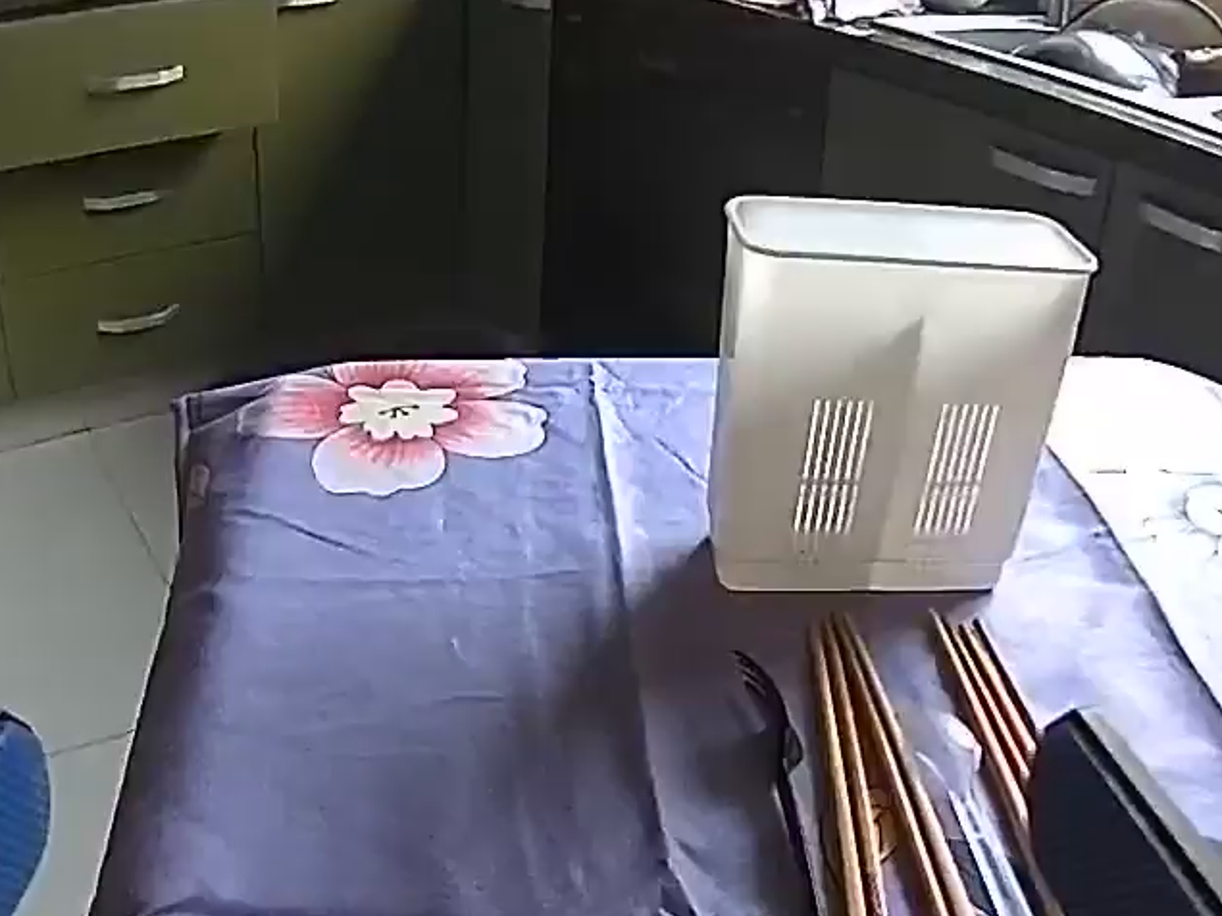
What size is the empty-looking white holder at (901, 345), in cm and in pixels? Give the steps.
Real size ≈ 16.8 cm
Edge pixels: (890, 589), (914, 207)
Size in the image = √((914 - 890)² + (589 - 207)²) = 383 px
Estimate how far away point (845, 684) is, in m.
0.456
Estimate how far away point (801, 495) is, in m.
0.485
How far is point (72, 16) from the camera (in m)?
1.626
